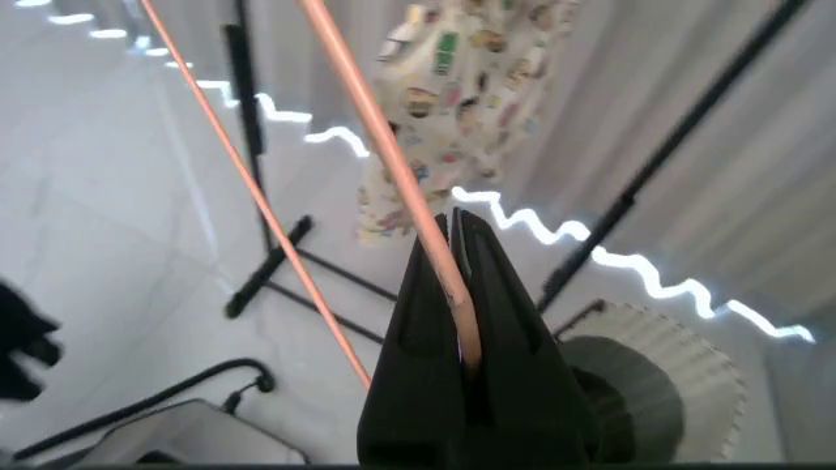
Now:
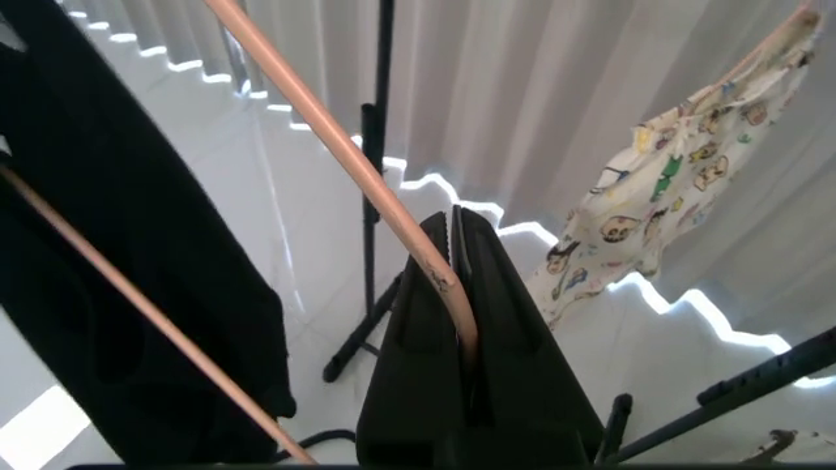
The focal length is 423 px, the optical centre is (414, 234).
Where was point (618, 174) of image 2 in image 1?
[399, 44]
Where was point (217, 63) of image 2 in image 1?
[107, 17]
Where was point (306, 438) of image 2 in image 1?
[204, 370]
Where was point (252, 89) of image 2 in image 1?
[150, 46]
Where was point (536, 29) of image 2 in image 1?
out of view
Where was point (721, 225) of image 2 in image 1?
[585, 158]
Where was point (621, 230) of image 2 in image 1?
[420, 103]
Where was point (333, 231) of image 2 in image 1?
[236, 181]
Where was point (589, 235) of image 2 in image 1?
[397, 111]
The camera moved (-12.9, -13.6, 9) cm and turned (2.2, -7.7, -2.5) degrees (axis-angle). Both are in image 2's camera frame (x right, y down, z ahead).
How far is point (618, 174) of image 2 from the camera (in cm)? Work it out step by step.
Match in image 1: (399, 44)
Lens distortion: small
With the camera's turn undone = (399, 44) rotated by (-2.2, 7.7, 2.5) degrees = (464, 63)
Shift in x = 464 − 618 = -154 px
Pixels from centre = 464 − 414 = 50 px
Depth = (focal length × move right − pixels from centre × move ahead) / shift = (423 × (-12.9) − 50 × 9) / (-154) = (-5456.7 − 450) / (-154) = -5906.7 / (-154) = 38.4 cm
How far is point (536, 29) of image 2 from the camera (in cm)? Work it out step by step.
Match in image 1: out of view, so can't triangulate
Depth ≈ 103.5 cm
